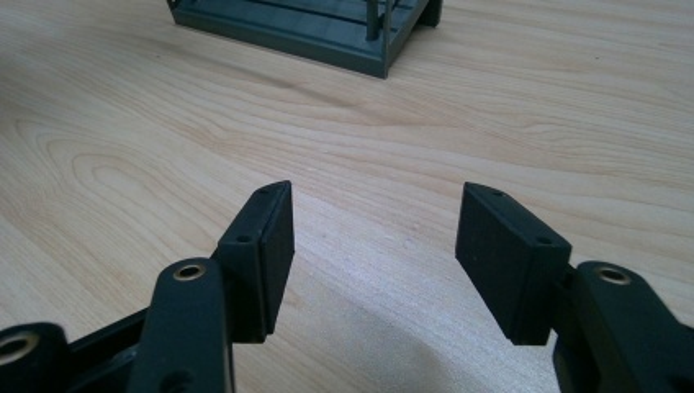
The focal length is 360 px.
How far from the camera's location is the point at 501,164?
18.4cm

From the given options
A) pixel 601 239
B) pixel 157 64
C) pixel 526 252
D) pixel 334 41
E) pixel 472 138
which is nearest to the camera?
pixel 526 252

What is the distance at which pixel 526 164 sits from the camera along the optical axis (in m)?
0.18

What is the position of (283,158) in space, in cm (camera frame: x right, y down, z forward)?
(-3.5, -2.1, 19.9)

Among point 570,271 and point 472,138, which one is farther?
point 472,138

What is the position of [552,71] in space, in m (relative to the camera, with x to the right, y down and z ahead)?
(0.140, -0.085, 0.240)

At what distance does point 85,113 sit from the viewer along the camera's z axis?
0.796ft

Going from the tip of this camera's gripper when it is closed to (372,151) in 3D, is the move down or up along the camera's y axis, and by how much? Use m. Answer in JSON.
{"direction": "up", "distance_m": 0.031}

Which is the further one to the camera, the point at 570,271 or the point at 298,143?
the point at 298,143

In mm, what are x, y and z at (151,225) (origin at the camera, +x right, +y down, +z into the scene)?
(-95, 14, 173)

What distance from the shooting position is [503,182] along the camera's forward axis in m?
0.18

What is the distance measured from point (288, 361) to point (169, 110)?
0.19 m

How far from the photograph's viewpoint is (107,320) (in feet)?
0.46

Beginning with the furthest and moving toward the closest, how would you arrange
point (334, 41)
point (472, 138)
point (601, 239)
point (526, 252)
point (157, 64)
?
point (157, 64), point (334, 41), point (472, 138), point (601, 239), point (526, 252)

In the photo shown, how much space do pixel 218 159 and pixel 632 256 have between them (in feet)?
0.67

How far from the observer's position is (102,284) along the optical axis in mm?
152

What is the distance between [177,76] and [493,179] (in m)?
0.24

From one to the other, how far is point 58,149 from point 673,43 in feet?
1.38

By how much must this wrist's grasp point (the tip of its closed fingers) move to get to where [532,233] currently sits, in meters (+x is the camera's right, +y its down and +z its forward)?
(0.030, 0.001, -0.038)

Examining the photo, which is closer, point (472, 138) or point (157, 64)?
point (472, 138)

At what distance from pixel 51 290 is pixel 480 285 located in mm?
173

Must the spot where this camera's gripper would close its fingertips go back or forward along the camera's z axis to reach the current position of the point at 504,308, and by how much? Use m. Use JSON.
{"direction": "back", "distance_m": 0.032}

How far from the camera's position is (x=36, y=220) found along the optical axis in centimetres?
18.0

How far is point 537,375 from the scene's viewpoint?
0.12 meters

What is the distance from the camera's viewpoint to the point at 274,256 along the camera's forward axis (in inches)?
3.22

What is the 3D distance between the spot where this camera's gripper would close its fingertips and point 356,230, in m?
0.05

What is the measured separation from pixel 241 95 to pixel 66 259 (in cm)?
14.0
